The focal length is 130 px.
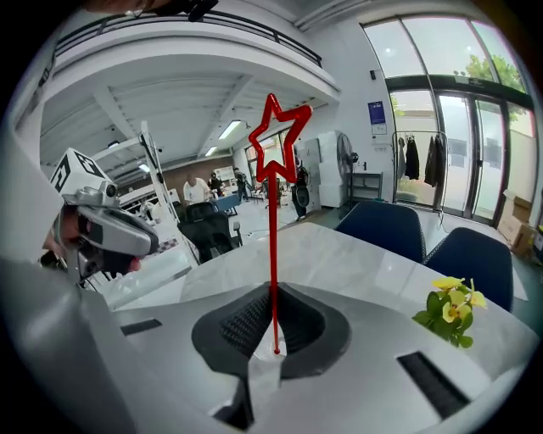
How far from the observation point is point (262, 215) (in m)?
4.43

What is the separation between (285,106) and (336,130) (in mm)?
1751

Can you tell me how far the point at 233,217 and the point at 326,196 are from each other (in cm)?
341.6

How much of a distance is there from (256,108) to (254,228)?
3418 mm

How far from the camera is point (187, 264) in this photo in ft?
4.61

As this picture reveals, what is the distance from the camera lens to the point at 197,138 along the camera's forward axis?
150.67 inches

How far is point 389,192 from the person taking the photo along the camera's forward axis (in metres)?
2.28

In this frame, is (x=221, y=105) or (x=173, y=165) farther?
(x=173, y=165)

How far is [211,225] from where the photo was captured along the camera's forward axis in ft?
4.35

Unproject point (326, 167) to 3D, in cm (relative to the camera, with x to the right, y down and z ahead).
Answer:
(129.3, -123.7, 287.9)

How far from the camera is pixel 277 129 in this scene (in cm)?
437.5

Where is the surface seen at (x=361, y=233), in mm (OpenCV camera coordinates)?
(449, 79, 573)

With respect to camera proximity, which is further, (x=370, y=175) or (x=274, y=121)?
(x=274, y=121)

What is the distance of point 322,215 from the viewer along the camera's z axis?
118.13 inches

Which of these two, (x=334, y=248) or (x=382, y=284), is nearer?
(x=382, y=284)

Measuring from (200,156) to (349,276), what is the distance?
22.428ft

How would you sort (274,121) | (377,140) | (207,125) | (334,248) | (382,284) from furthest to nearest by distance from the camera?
1. (274,121)
2. (207,125)
3. (377,140)
4. (334,248)
5. (382,284)

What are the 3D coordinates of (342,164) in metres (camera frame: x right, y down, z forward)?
(1.336, -1.029, 2.200)

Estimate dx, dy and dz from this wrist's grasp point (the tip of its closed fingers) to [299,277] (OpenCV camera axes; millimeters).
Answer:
(92, 143, 288)

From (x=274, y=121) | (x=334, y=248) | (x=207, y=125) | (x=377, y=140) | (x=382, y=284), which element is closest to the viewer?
(x=382, y=284)

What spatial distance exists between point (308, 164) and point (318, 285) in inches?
135.60

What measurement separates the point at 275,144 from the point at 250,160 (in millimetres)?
1279

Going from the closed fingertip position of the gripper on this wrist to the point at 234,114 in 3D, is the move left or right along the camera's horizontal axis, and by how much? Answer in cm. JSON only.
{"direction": "left", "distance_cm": 104.8}

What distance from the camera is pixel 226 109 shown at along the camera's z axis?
7.285 ft

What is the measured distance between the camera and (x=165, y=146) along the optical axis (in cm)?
335.1

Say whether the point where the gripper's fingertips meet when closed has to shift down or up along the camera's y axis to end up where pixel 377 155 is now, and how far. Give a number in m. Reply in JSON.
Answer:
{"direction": "up", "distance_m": 1.455}

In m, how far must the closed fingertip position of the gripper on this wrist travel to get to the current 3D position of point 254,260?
0.42
